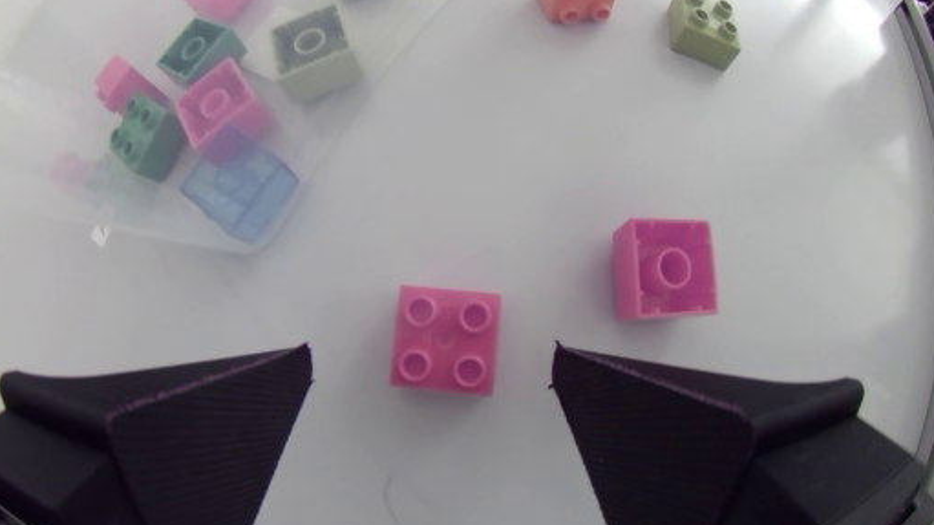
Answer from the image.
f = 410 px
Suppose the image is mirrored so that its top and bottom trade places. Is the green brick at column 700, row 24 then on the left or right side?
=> right
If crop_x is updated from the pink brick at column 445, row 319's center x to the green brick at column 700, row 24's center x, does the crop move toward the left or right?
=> right
